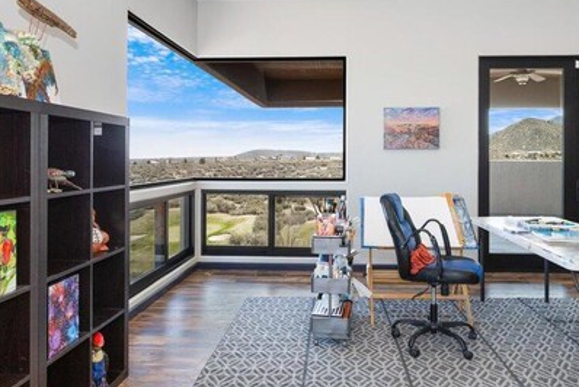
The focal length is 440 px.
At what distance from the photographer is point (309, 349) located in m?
3.15

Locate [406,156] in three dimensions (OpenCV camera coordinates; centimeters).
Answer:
(134, -42, 494)

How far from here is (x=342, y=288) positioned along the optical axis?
10.2ft

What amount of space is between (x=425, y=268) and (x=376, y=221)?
0.91m

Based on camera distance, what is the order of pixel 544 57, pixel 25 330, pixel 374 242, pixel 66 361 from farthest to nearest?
pixel 544 57
pixel 374 242
pixel 66 361
pixel 25 330

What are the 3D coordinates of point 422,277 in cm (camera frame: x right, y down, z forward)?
(93, 58, 305)

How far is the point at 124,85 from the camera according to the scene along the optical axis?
352cm

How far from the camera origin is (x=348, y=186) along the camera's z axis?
16.7ft

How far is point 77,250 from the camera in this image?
2.44m

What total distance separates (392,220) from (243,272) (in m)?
2.66

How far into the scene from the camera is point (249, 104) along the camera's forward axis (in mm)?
5530

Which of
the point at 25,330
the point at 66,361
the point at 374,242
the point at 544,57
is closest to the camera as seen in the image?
the point at 25,330

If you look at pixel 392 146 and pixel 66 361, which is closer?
pixel 66 361

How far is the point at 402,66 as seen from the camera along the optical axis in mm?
4873

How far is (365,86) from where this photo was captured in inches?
194

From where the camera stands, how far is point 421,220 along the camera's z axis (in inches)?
153

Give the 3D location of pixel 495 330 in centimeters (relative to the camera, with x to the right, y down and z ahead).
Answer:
(160, 106, 338)

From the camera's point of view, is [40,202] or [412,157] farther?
[412,157]

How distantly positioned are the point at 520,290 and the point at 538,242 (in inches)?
75.1

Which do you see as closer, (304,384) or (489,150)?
(304,384)

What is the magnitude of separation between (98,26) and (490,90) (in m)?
4.04

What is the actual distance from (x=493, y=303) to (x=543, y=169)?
188 cm

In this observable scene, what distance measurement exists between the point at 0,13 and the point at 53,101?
53 cm
